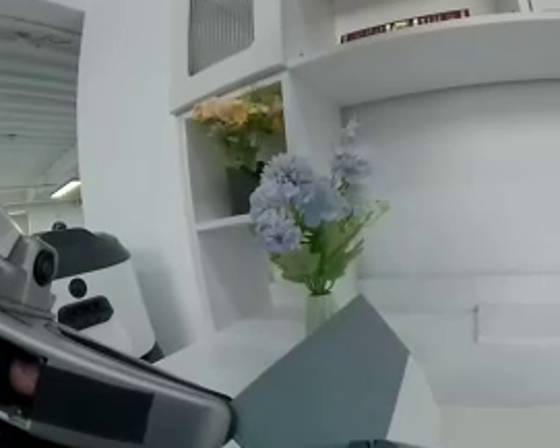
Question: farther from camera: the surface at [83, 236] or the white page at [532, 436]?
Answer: The surface at [83, 236] is farther.

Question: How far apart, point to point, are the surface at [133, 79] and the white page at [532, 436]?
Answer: That's roughly 1555 millimetres.

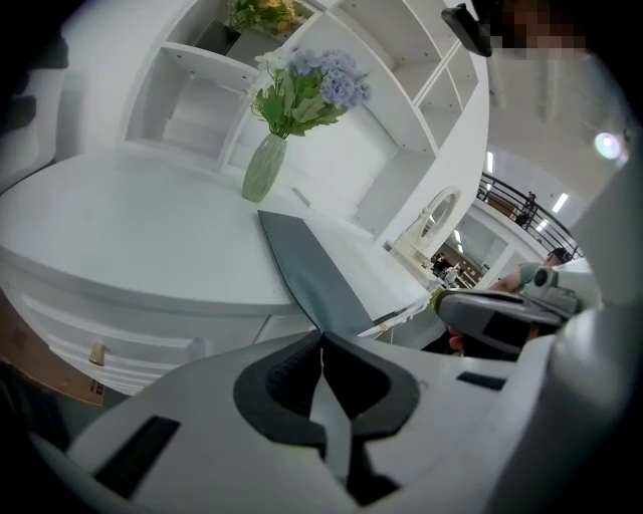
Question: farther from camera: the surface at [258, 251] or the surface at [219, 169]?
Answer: The surface at [219, 169] is farther.

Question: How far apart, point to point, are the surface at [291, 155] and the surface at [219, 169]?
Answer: That's roughly 351 millimetres.

